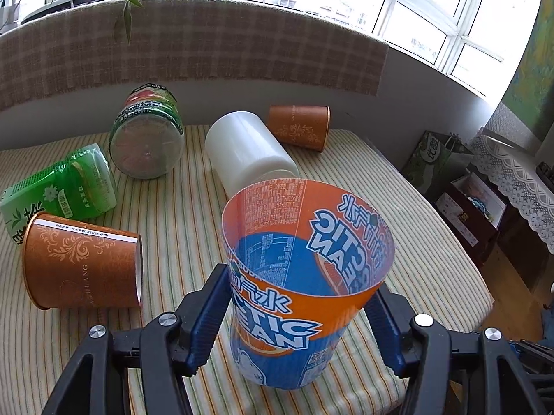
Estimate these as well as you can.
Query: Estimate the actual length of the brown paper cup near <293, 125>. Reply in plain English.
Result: About 3.3in.
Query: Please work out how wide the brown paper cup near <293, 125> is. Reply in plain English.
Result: It's about 2.3in across.
